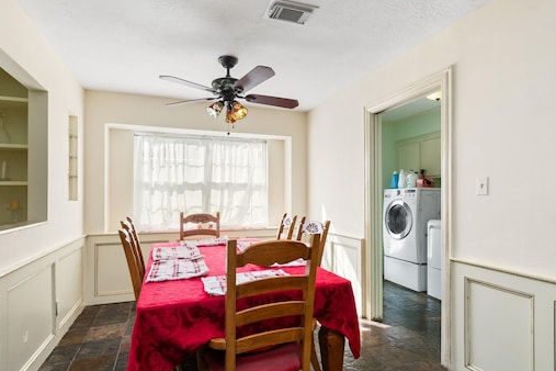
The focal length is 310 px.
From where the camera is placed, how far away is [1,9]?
1.74 metres

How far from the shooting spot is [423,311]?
328 centimetres

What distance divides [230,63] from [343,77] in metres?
1.18

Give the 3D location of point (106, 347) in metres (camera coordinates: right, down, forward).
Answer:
(-1.40, 1.32, 2.48)

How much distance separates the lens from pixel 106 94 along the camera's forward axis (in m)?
3.52

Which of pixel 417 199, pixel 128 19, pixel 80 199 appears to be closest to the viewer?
pixel 128 19

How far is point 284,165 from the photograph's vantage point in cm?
463

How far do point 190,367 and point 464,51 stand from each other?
2.95 metres

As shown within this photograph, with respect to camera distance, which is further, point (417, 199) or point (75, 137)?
point (417, 199)

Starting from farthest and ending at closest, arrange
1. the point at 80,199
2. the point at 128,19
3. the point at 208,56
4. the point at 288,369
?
the point at 80,199, the point at 208,56, the point at 128,19, the point at 288,369

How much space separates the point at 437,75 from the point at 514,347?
1.84m

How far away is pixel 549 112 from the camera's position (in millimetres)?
1649

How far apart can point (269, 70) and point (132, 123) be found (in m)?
2.32

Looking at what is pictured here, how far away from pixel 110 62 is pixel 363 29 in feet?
7.11

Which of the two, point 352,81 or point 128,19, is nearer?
point 128,19

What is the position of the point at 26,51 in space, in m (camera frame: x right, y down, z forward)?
(-1.65, -0.88, 2.03)

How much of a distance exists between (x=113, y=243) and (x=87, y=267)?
0.37m

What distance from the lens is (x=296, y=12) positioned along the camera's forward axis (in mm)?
2011

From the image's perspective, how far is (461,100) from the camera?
2157mm

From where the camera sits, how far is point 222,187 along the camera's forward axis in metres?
4.35

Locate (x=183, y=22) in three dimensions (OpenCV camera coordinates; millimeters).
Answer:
(-649, -1117, 2132)

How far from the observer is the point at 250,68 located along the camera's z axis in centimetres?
290

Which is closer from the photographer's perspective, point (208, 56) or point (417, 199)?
point (208, 56)
